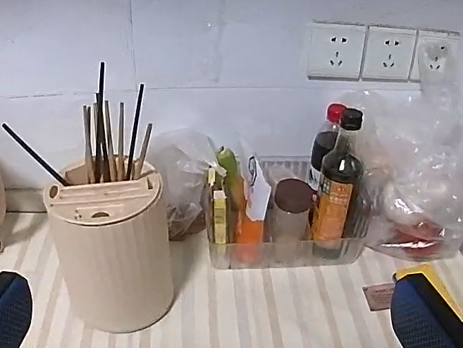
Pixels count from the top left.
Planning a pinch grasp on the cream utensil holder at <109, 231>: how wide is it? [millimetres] 139 mm
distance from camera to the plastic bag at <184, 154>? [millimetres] 669 mm
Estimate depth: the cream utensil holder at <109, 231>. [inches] 18.3 in
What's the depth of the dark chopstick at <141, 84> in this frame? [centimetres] 66.2 cm
